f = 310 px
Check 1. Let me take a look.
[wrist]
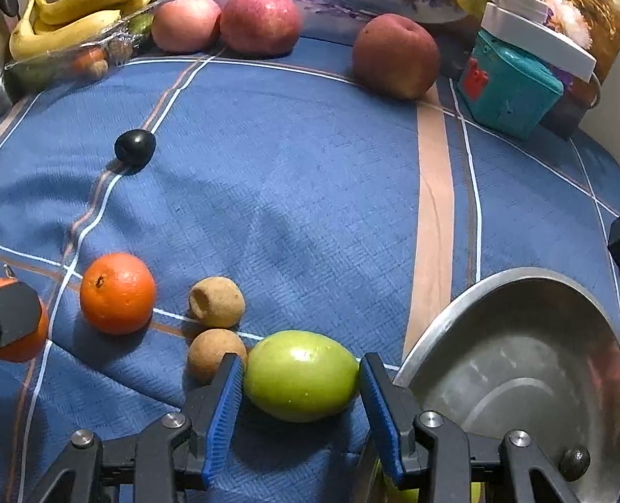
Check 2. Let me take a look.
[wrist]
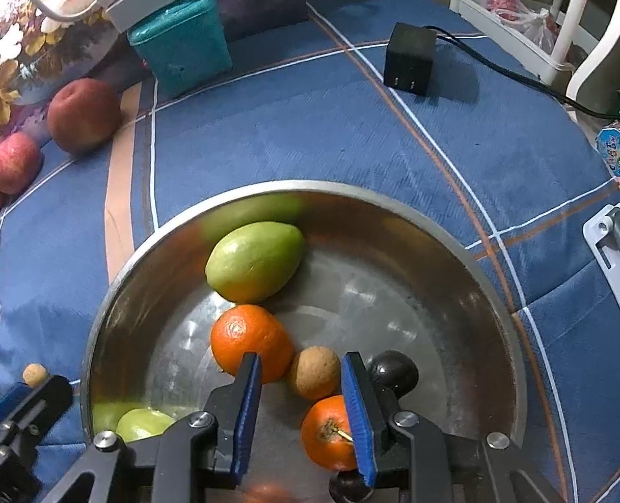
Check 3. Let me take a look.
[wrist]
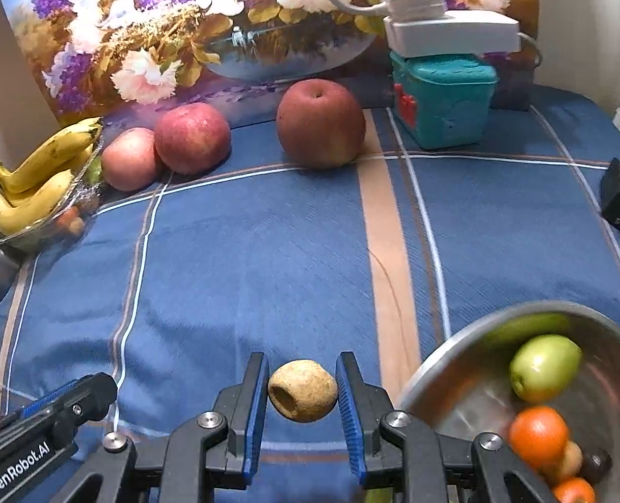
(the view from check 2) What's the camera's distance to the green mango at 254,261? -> The distance between the lens and the green mango at 254,261 is 5.9 inches.
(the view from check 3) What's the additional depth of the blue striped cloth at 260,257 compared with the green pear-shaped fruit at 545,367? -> The camera's distance to the blue striped cloth at 260,257 is greater than its distance to the green pear-shaped fruit at 545,367 by 3.9 inches.
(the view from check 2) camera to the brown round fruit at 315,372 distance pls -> The camera is separated from the brown round fruit at 315,372 by 5.3 inches.
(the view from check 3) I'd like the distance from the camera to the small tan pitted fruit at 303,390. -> From where the picture was taken, the small tan pitted fruit at 303,390 is about 3.9 inches away.
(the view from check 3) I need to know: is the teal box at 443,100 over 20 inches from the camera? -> No
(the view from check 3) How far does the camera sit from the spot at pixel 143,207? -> The spot at pixel 143,207 lies at roughly 11.3 inches from the camera.
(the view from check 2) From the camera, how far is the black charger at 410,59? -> From the lens, the black charger at 410,59 is about 7.8 inches away.
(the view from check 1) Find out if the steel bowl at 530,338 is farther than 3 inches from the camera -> Yes
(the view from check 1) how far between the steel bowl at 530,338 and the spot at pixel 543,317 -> Straight-line distance, the steel bowl at 530,338 to the spot at pixel 543,317: 0.6 inches.
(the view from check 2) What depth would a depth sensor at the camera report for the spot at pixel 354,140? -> The distance from the camera to the spot at pixel 354,140 is 8.2 inches.
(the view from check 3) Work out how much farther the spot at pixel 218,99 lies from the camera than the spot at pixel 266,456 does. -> Taking the spot at pixel 266,456 as the reference, the spot at pixel 218,99 is farther away by 5.8 inches.
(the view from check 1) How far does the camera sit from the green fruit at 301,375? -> Looking through the camera, the green fruit at 301,375 is about 4.3 inches away.
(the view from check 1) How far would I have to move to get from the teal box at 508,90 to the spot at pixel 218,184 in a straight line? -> As the crow flies, the teal box at 508,90 to the spot at pixel 218,184 is 10.1 inches.
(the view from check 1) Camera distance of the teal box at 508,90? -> Along the camera's viewing axis, the teal box at 508,90 is 8.3 inches out.
